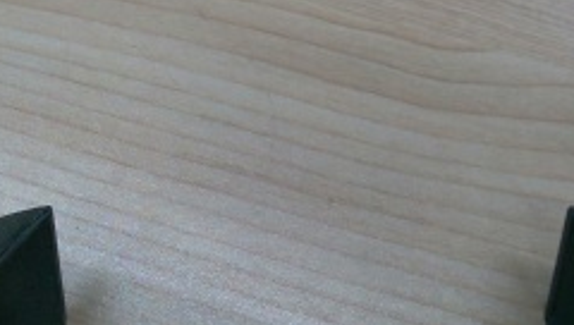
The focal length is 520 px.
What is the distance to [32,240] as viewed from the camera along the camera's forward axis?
7.0 centimetres

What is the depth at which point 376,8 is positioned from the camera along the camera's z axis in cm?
13.5

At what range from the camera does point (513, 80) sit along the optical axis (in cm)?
12.4

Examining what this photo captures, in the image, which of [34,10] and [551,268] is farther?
[34,10]

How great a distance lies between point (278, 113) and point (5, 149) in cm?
6.0

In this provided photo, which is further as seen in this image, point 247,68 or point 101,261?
point 247,68

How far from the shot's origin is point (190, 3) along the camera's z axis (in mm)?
133

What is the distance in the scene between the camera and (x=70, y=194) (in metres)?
0.105

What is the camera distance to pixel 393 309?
3.76 inches

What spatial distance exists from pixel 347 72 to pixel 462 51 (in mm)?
29

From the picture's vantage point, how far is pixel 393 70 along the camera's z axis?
4.90 inches

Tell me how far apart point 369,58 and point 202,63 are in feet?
0.130

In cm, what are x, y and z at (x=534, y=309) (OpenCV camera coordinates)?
(4.6, 2.7, 9.7)

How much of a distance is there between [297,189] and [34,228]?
5.3cm

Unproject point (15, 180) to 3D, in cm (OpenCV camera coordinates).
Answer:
(-5.7, 0.4, 10.6)

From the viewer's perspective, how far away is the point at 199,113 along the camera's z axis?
11.6 cm

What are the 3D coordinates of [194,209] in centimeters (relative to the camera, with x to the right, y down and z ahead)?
(-1.9, 1.0, 10.4)

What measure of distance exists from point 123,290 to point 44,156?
36 mm

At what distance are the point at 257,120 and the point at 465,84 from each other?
49 mm

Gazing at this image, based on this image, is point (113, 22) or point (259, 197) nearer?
point (259, 197)

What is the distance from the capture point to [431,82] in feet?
0.403
